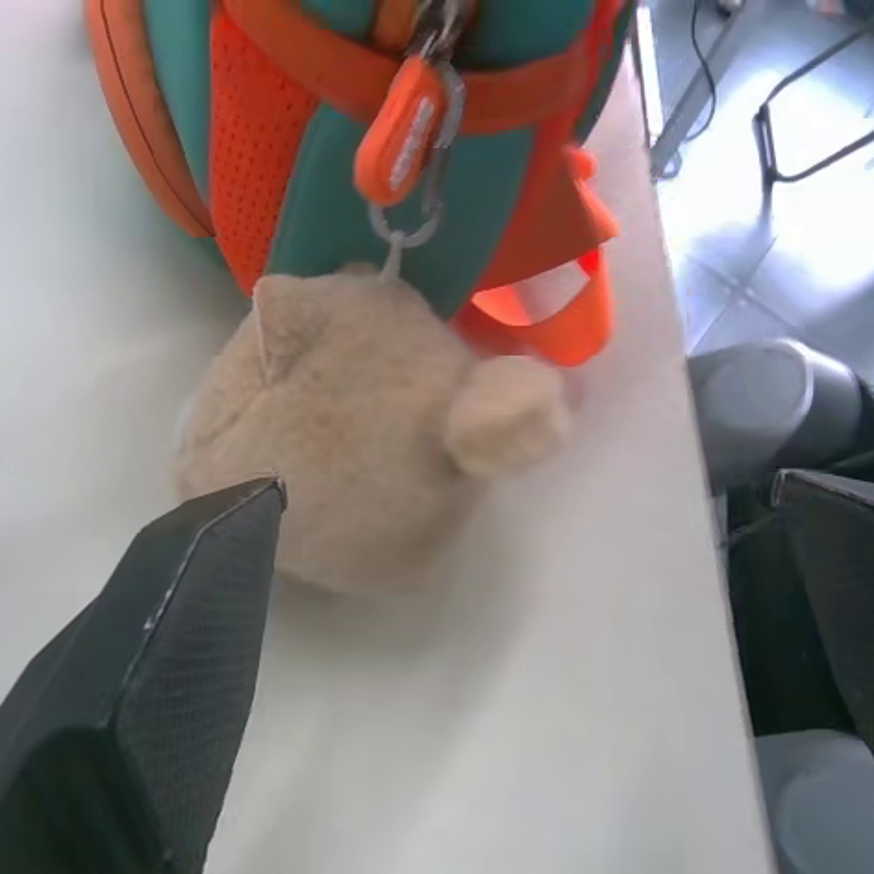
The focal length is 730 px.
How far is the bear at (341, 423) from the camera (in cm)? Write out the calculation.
True span ≈ 6.6 cm
Endpoints: (222, 349), (472, 504)
Span in the image = √((472 - 222)² + (504 - 349)²) = 294 px
Distance = focal length · true span / span in the image = 730 · 6.6 / 294 = 16.4 cm
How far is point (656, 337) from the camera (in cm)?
30.5
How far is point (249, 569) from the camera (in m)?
0.088
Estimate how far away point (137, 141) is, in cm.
19.0
